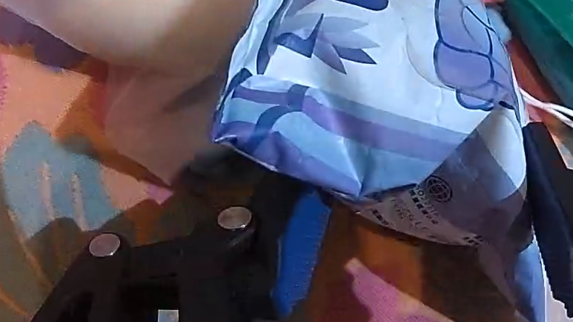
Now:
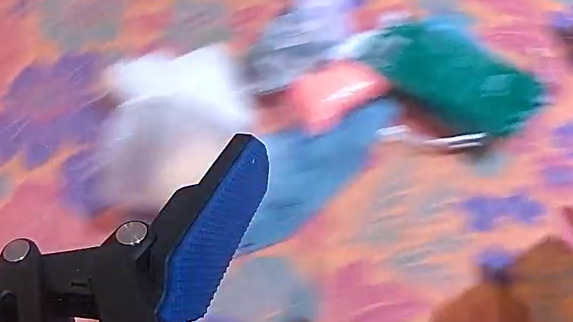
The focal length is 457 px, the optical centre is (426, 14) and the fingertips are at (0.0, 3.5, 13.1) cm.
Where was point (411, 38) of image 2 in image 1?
out of view
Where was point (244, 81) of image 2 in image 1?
out of view
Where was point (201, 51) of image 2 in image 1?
out of view
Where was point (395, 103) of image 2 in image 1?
[503, 24]
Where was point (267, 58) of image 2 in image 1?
out of view
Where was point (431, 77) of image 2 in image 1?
[565, 14]
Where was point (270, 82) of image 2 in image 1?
out of view
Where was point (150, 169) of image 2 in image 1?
out of view
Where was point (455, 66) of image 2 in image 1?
out of view
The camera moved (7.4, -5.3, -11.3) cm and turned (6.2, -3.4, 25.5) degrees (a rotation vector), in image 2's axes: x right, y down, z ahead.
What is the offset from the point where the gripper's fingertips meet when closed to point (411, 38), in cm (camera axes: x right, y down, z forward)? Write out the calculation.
Match in image 1: out of view, so can't triangulate
Depth ≈ 35.0 cm
Right of the camera = (x - centre x) · depth / focal length = (411 - 426) · 35.0 / 457 = -1.1 cm
Down from the camera = (y - centre y) · depth / focal length = (38 - 14) · 35.0 / 457 = 1.8 cm
Offset = (right, down, depth) - fingertips = (-1.1, 1.8, 35.0) - (0.0, 3.5, 13.1) = (-1.1, -1.7, 21.9) cm
If I closed now, would that point be between the fingertips? no
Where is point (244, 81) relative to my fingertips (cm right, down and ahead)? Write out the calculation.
Match in image 1: out of view, so can't triangulate
Depth ≈ 30.4 cm
Right of the camera ≈ -12.9 cm
Down from the camera ≈ 4.7 cm
Offset = (right, down, depth) - fingertips = (-12.9, 4.7, 30.4) - (0.0, 3.5, 13.1) = (-12.9, 1.2, 17.3) cm
If I closed now, would that point be between the fingertips? no
